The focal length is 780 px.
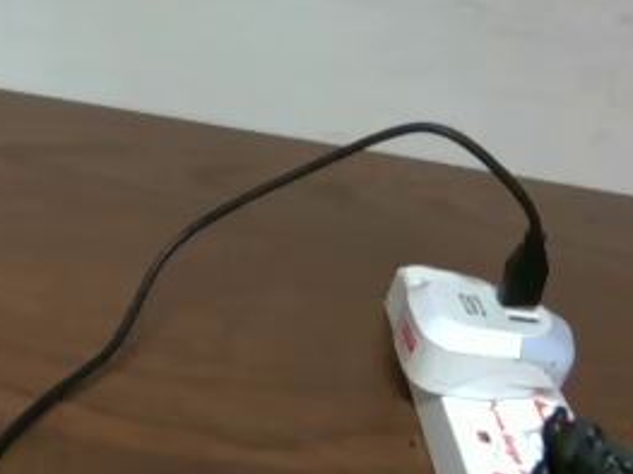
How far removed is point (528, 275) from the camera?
0.361 metres

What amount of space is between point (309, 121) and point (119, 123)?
0.494ft

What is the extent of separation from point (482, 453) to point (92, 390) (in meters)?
0.159

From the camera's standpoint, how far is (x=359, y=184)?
0.566m

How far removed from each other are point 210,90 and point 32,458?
372mm

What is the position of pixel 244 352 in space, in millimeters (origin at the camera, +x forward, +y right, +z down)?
(379, -35, 55)

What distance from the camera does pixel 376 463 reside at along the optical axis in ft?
1.115

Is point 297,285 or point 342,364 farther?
point 297,285

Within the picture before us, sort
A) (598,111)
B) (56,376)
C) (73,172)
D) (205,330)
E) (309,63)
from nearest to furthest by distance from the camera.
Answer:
(56,376)
(205,330)
(73,172)
(309,63)
(598,111)

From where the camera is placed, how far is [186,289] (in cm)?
41.0

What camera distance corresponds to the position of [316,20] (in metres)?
0.586

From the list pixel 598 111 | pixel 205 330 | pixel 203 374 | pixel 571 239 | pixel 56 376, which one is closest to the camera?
pixel 56 376

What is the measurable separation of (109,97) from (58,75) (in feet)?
0.140

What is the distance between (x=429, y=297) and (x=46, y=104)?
35.0cm

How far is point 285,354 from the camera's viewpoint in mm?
385

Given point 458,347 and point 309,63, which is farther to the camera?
point 309,63

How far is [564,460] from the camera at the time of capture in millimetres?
96

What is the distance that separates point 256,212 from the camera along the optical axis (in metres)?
0.496

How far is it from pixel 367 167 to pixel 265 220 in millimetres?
127

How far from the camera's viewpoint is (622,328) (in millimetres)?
479

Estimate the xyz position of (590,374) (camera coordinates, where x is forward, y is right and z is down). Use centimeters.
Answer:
(43.3, 13.3, 6.9)

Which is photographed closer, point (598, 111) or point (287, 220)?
point (287, 220)

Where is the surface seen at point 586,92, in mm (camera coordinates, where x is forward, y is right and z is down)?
(639, 194, -108)
